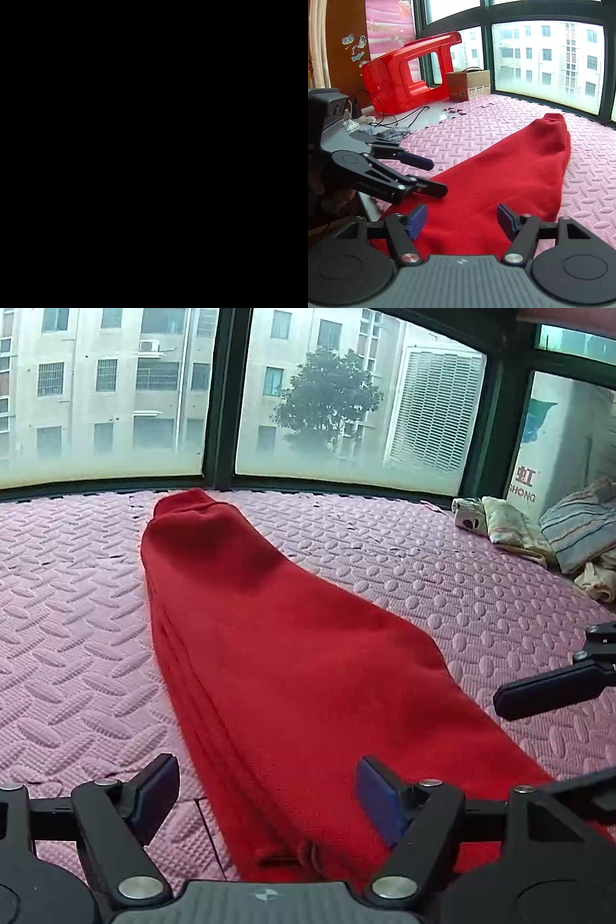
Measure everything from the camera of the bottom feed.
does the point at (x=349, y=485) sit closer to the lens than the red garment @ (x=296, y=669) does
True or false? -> False.
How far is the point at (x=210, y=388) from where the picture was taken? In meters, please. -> Depth: 0.665 meters.
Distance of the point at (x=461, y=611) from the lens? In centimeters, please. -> The point at (x=461, y=611) sits about 42.8 centimeters away.
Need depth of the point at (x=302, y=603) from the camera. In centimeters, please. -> It's roughly 32.2 centimeters from the lens.
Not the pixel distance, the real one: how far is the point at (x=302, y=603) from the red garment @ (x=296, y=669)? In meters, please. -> Approximately 0.086 meters.
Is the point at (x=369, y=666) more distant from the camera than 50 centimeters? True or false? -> False.
